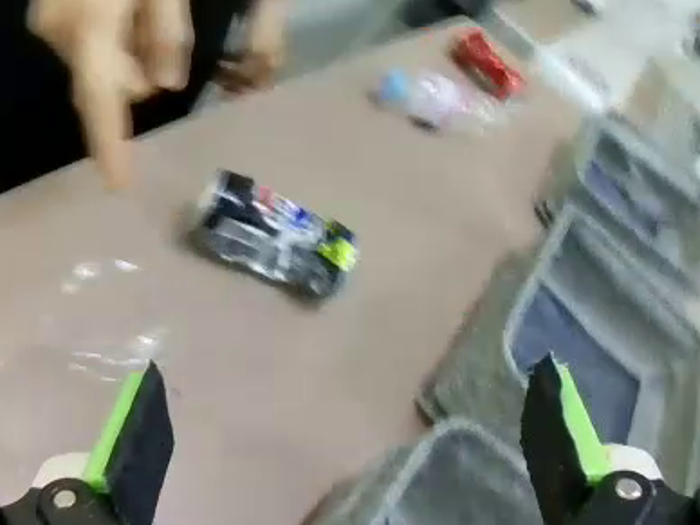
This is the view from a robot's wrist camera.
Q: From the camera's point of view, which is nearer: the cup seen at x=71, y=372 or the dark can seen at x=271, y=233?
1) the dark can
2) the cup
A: 2
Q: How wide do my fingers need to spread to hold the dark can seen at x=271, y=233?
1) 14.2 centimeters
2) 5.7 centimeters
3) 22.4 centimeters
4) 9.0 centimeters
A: 2
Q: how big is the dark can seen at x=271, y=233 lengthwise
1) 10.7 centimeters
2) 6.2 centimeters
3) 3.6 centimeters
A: 1
